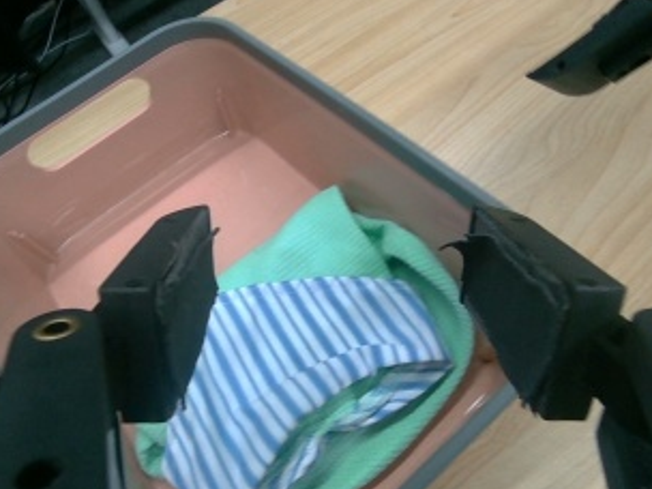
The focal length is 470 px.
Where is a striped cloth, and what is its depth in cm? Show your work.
Pixel: (307, 335)
Opposite edges: (164, 460), (402, 284)
Size in pixels = sqrt((402 - 164)**2 + (460 - 284)**2) = 296 px
Physical size ~ 13.7 cm
Depth = focal length * physical size / size in pixels = 470 * 13.7 / 296 = 21.8 cm
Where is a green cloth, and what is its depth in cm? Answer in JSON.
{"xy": [331, 243], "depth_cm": 25.1}
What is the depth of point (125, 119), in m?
0.295
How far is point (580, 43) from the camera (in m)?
0.148
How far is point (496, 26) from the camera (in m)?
0.357
